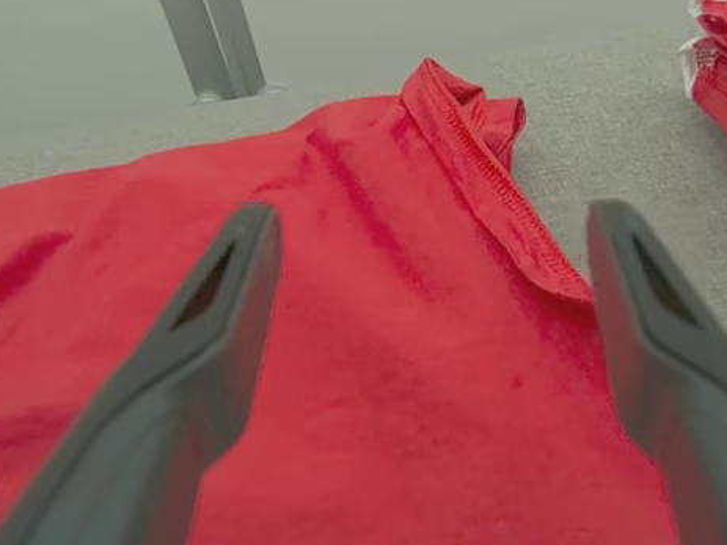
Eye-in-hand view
est. distance the surface at x=719, y=416 to the surface at x=18, y=247	293mm
the surface at x=43, y=368 compared to the surface at x=57, y=27, nearer	The surface at x=43, y=368
more distant of the surface at x=18, y=247 / the surface at x=46, y=44	The surface at x=46, y=44
measured depth of the surface at x=619, y=44	429mm
the surface at x=613, y=230 camera depth	100mm
